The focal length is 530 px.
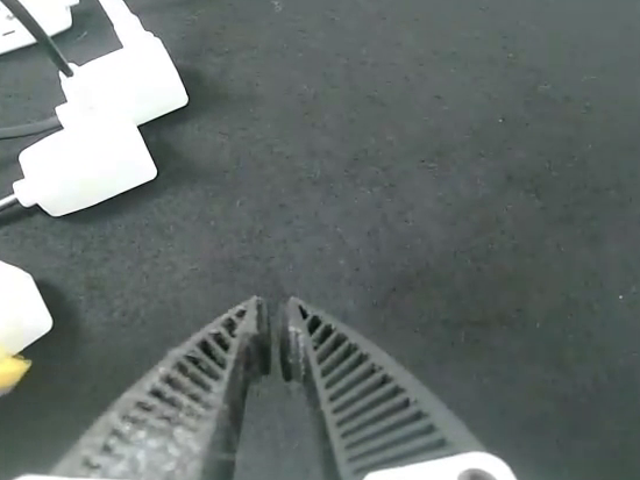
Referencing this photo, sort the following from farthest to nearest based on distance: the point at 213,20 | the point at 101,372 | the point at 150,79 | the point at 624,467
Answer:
the point at 213,20, the point at 150,79, the point at 101,372, the point at 624,467

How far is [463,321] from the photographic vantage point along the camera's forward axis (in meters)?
0.200

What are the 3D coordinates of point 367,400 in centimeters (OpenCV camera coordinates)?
(0.9, 3.0, 9.7)

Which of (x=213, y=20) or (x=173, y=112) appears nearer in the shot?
(x=173, y=112)

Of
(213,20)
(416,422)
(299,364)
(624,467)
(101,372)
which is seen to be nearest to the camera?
(416,422)

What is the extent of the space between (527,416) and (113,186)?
0.600 ft

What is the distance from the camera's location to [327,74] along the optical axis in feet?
0.820

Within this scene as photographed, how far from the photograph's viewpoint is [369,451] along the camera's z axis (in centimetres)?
8.7

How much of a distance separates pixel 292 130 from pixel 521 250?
0.110m

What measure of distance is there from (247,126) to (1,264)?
0.374ft

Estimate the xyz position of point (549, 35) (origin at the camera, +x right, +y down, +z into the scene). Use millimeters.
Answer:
(109, -97, 253)

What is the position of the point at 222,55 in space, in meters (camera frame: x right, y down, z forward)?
(-0.047, -0.090, 0.258)

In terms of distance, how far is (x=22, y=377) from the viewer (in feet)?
0.651

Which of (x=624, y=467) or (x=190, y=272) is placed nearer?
(x=624, y=467)

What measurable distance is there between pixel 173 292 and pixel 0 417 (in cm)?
7.6

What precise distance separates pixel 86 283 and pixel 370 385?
0.152 m

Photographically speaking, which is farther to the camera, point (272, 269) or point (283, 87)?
point (283, 87)

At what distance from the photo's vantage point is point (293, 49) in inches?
10.13

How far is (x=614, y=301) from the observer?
0.200m

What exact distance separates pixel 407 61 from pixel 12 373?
21.0cm

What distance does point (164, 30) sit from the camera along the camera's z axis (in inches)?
10.48

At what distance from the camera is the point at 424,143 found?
232 mm

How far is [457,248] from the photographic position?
21.2cm
